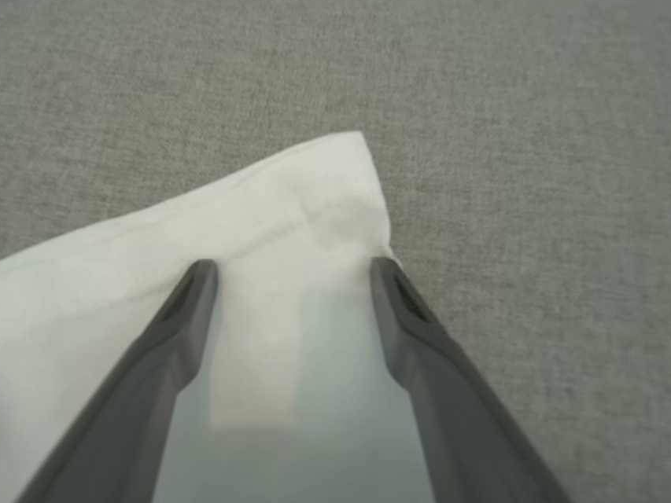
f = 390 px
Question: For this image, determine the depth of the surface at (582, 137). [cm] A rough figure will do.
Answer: 13

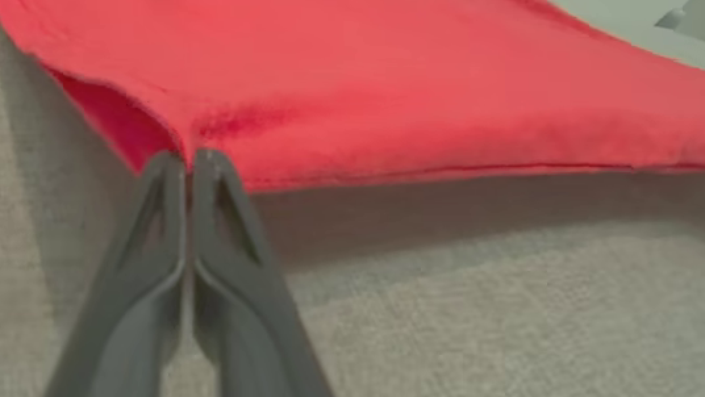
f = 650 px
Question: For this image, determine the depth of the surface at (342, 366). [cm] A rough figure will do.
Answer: 18

